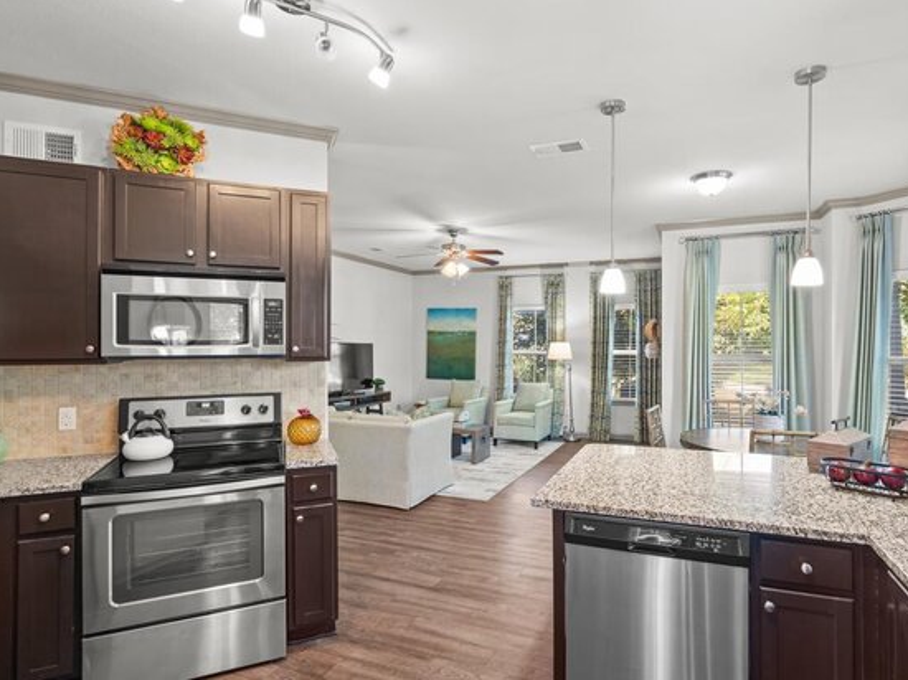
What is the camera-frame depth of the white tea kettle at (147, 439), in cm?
254.5
